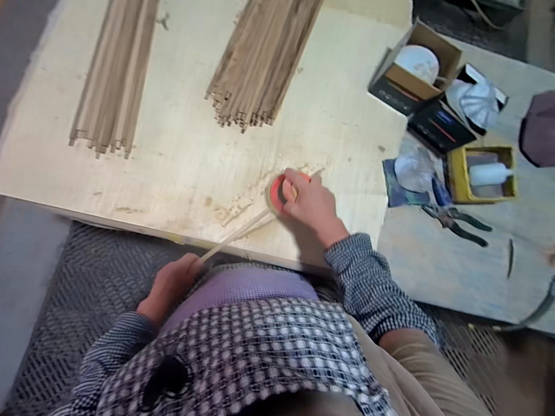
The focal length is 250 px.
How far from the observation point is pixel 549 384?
116.6 centimetres

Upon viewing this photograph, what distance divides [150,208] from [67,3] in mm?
502

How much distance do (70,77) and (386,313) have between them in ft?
2.519

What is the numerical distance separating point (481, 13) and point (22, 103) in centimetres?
226.6

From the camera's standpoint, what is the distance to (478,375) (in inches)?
48.67

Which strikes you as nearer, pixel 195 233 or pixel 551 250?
pixel 195 233

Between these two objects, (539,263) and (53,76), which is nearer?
(53,76)

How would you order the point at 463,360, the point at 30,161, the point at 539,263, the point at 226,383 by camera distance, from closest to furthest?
the point at 226,383, the point at 30,161, the point at 539,263, the point at 463,360

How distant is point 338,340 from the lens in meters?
0.247

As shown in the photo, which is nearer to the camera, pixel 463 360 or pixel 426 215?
pixel 426 215

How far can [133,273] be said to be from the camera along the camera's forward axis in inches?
46.31

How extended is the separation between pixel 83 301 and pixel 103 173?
3.079ft

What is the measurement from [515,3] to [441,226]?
1743mm

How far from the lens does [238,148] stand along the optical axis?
58.1cm

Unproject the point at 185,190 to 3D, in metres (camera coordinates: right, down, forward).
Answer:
(-0.206, -0.038, 0.550)

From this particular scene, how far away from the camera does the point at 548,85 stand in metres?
0.704

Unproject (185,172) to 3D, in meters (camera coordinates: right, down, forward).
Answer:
(-0.207, -0.080, 0.557)

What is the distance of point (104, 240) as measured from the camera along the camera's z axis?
3.775 feet

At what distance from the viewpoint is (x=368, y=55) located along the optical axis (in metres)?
0.651

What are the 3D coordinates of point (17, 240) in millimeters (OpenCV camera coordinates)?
(-1152, 145, 1091)

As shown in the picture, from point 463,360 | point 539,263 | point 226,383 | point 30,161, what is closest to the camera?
point 226,383

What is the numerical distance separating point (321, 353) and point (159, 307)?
335mm

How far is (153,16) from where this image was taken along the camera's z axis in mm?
577
